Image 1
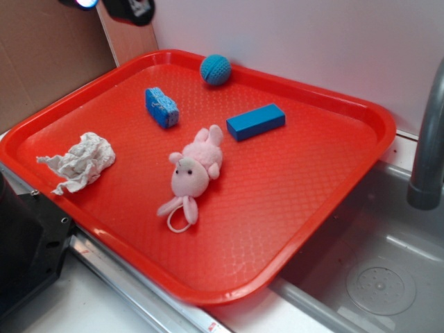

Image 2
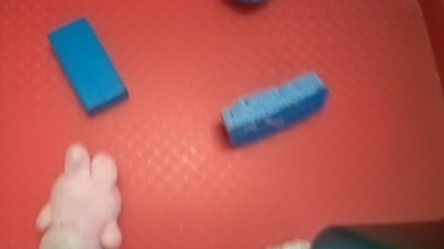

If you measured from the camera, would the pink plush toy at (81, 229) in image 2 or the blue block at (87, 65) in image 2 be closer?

It looks like the pink plush toy is nearer.

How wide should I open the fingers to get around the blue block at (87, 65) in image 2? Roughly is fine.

Around 3 cm across.

